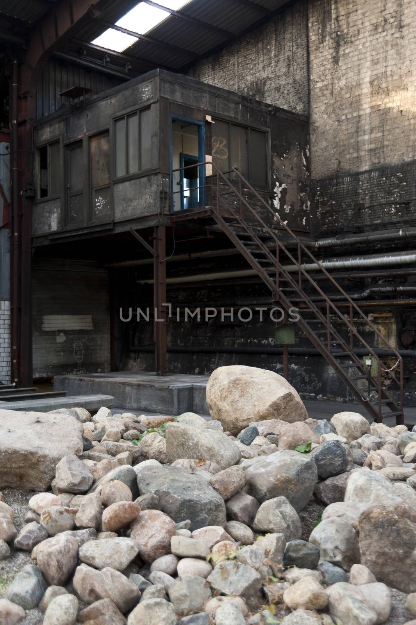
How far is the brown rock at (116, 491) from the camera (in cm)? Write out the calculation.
Edges: (100, 497), (130, 490)
True size ≈ 22.7 cm
Apparent size = √((130 − 100)² + (497 − 490)²) = 31 px
Focal length ≈ 620 px
Depth = focal length × true size ÷ apparent size = 620 × 22.7 ÷ 31 = 454.0 cm
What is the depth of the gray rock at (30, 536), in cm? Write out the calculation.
Edges: (15, 549), (42, 526)
True size ≈ 24.5 cm
Apparent size = √((42 − 15)² + (549 − 526)²) = 35 px
Depth = focal length × true size ÷ apparent size = 620 × 24.5 ÷ 35 = 434.0 cm
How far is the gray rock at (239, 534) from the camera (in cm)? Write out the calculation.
Edges: (225, 526), (254, 539)
True size ≈ 23.1 cm
Apparent size = √((254 − 225)² + (539 − 526)²) = 32 px
Depth = focal length × true size ÷ apparent size = 620 × 23.1 ÷ 32 = 447.6 cm
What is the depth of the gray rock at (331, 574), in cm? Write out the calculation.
Edges: (317, 567), (347, 581)
True size ≈ 21.8 cm
Apparent size = √((347 − 317)² + (581 − 567)²) = 33 px
Depth = focal length × true size ÷ apparent size = 620 × 21.8 ÷ 33 = 409.6 cm
